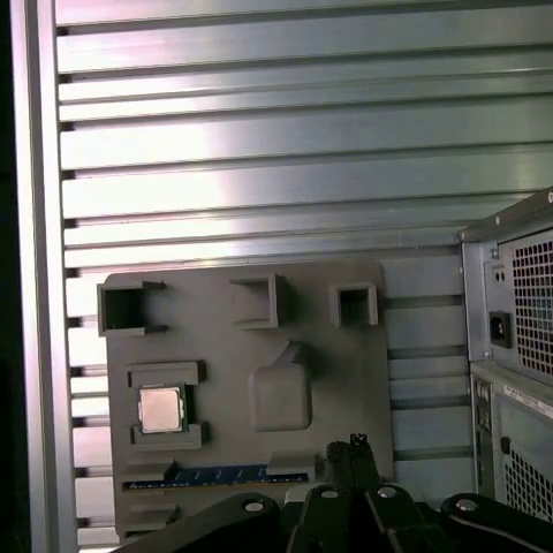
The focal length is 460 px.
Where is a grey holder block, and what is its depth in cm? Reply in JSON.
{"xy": [354, 308], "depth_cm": 34.4}
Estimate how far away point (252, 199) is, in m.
0.365
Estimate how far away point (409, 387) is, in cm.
35.8
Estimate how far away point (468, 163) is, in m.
0.364
